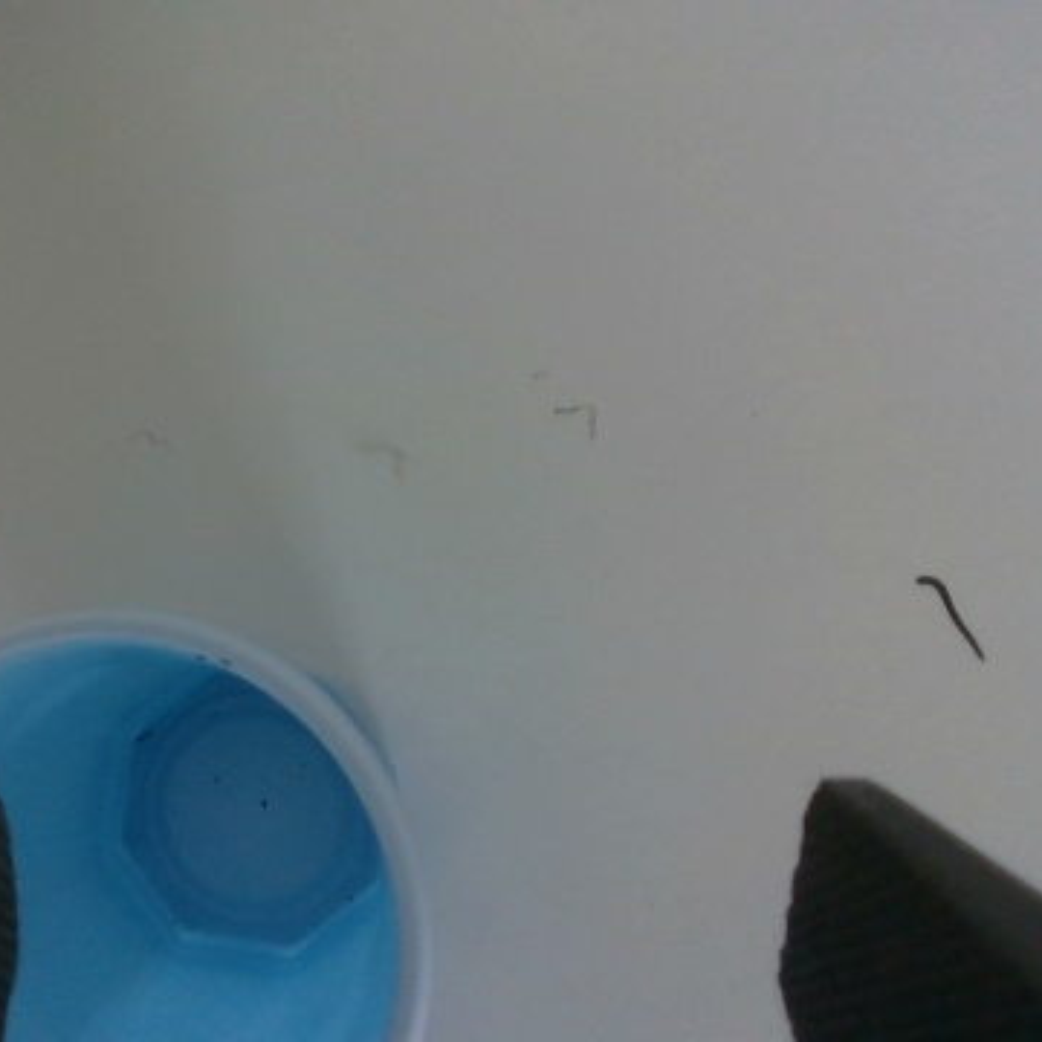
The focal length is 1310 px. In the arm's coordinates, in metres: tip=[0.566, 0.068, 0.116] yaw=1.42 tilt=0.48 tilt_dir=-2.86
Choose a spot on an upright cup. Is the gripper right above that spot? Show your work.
Upright cup: pixel (131, 843)
Spot straight below the gripper: (504, 751)
Gap right in the image ≈ -0.066 m
Gap up in the image ≈ -0.018 m
Image right, in the arm's axes = (cos(yaw), sin(yaw)) = (cos(1.42), sin(1.42)) = (0.150, 0.989)
Image up, in the arm's axes = (-sin(yaw), cos(yaw)) = (-0.989, 0.150)
Move = gap right × image right + gap up × image up = -0.066 × (0.150, 0.989) + (-0.018) × (-0.989, 0.150) = (0.008, -0.068) m
Target = tip + move = (0.566, 0.068) + (0.008, -0.068) = (0.574, 0.000) m
Distance to move = √(0.008² + (-0.068)²) = 0.068 m
Lined up (within 0.02 m)? 0.068 ≥ 0.02, so no
